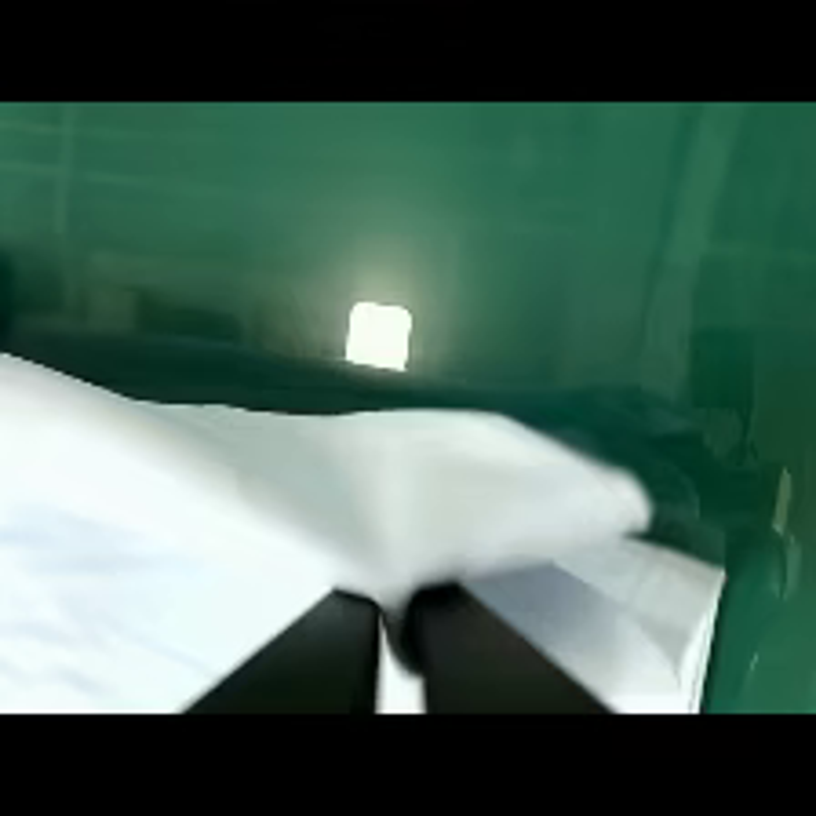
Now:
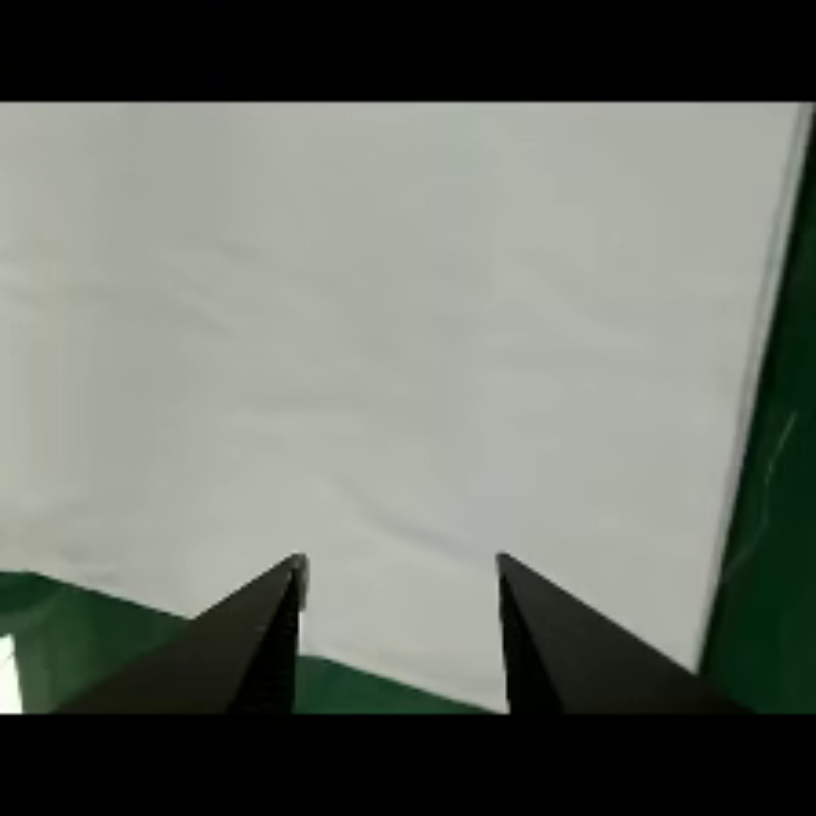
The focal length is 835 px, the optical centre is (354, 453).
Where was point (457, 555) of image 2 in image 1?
out of view
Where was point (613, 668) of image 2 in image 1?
on the gripper
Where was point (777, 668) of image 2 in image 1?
out of view
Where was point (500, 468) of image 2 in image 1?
out of view
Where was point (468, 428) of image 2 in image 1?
out of view
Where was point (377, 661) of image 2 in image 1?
out of view
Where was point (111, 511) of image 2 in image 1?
out of view
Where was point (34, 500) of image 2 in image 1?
out of view
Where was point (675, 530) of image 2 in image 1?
out of view
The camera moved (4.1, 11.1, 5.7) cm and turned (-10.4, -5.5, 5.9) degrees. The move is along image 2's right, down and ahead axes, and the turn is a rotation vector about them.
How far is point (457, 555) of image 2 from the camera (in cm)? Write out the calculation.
In image 1: out of view, so can't triangulate
Estimated depth ≈ 33.2 cm
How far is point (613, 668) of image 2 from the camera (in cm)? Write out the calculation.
In image 1: it moves with the camera, so can't triangulate
Estimated depth ≈ 11.4 cm
